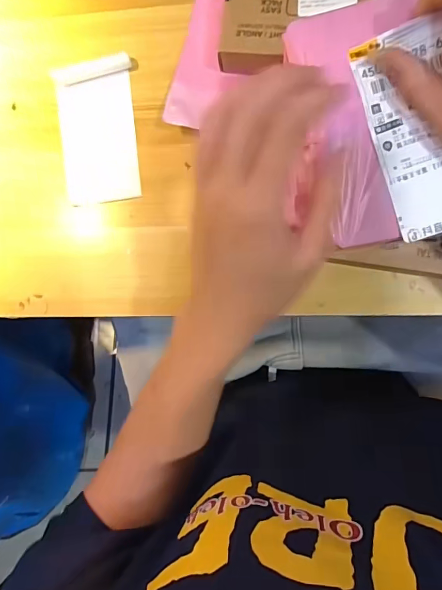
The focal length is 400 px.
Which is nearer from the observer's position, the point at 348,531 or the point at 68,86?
the point at 348,531

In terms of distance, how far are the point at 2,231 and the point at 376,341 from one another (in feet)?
1.433

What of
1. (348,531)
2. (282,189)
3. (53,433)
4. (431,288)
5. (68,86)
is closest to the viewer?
(282,189)

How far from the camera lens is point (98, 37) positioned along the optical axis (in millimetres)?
409

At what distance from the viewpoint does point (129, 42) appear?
405mm

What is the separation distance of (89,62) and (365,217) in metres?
0.315

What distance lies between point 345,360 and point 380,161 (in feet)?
0.911

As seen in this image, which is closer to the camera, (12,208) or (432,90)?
(432,90)

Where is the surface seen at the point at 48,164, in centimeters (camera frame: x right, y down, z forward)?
(-17.7, -13.4, 40.5)

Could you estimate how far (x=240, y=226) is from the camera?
0.706ft

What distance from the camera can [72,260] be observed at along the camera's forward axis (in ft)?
1.336

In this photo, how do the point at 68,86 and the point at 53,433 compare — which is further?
the point at 53,433

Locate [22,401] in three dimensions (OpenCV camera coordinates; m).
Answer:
(-0.384, 0.207, 0.767)

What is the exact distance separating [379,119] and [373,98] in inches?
0.53

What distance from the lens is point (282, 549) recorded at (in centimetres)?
20.6

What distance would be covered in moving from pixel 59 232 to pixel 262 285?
0.263 metres

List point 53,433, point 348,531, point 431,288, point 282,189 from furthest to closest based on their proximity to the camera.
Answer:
1. point 53,433
2. point 431,288
3. point 348,531
4. point 282,189

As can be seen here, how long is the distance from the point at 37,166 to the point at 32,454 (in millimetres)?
609

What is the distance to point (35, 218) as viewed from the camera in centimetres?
41.0

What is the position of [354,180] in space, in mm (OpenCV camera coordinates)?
(88, -75, 261)

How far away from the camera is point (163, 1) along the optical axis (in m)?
0.408

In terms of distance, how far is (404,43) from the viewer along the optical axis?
0.243 m

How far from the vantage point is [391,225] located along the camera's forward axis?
26.2 centimetres
